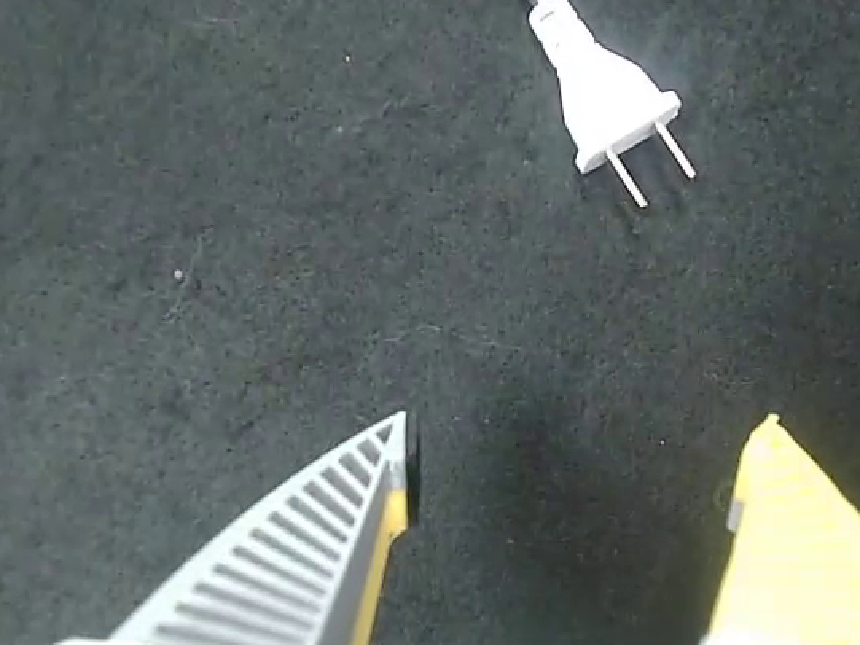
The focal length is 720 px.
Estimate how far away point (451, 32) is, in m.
0.169
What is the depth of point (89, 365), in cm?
16.1
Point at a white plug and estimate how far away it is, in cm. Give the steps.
Pixel: (615, 109)
Opposite edges: (563, 110), (652, 81)
Size in pixels = sqrt((652 - 563)**2 + (110 - 81)**2) = 94 px
Physical size ~ 2.0 cm
Distance = focal length * physical size / size in pixels = 720 * 2.0 / 94 = 15.3 cm
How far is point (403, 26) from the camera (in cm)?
16.9
